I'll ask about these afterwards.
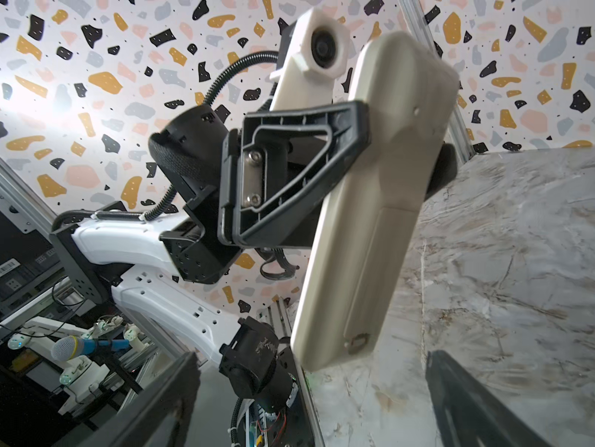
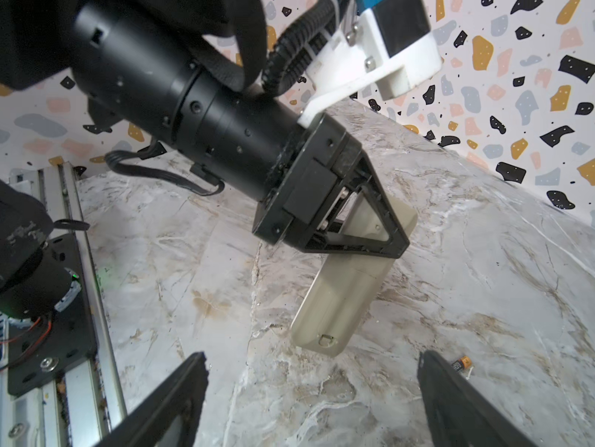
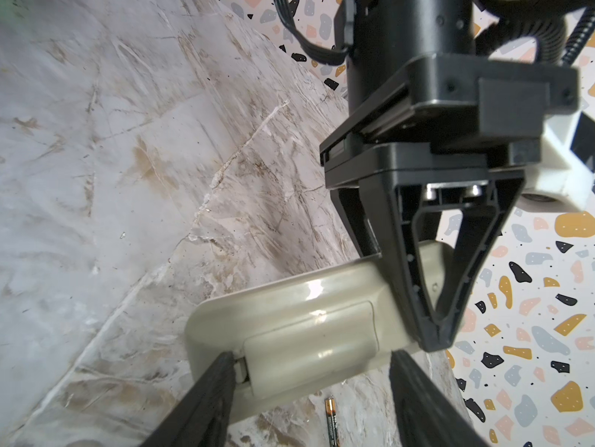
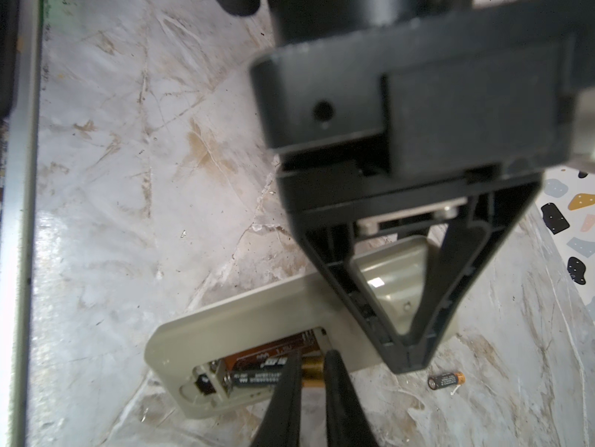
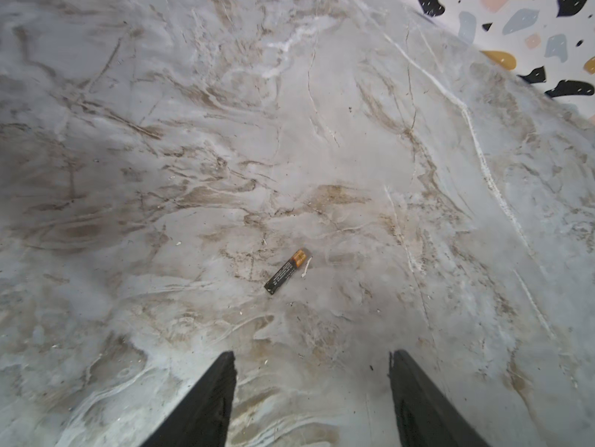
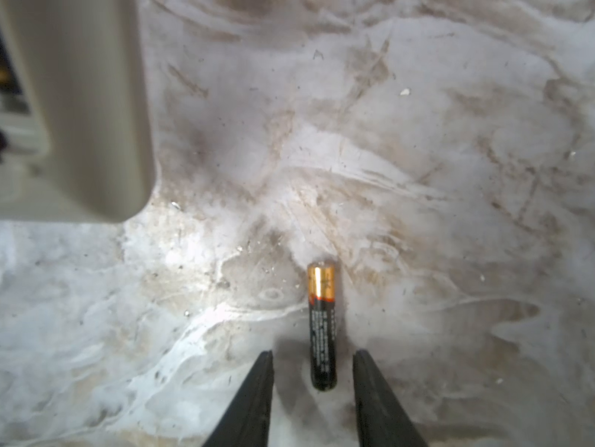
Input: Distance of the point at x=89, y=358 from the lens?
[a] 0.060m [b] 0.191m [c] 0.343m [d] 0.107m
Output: [d]
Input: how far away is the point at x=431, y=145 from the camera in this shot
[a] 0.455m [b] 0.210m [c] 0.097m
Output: [c]
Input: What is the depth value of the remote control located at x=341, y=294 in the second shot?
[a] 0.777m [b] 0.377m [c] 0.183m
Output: [c]
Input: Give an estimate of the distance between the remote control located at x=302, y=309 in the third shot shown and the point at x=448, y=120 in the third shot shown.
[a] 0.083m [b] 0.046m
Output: [a]
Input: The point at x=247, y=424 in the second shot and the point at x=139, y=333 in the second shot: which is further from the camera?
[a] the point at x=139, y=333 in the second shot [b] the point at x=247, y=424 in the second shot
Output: [a]
